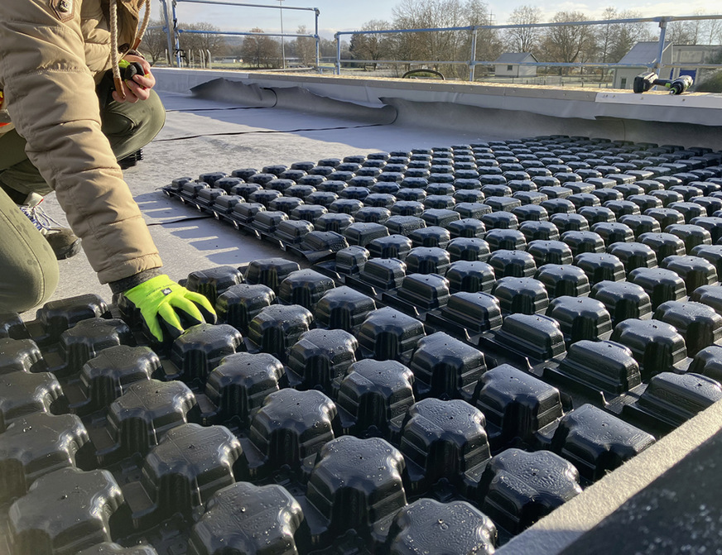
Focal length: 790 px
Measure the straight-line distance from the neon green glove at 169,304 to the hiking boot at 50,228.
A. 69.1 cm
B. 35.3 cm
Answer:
A
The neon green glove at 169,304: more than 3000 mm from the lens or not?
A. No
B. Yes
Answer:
A
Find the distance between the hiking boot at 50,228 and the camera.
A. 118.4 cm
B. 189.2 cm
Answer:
B
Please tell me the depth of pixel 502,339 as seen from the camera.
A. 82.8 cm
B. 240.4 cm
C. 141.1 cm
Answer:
C
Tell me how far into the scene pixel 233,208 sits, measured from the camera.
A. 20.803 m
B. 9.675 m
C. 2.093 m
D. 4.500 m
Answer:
C
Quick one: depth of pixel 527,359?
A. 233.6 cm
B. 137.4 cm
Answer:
B
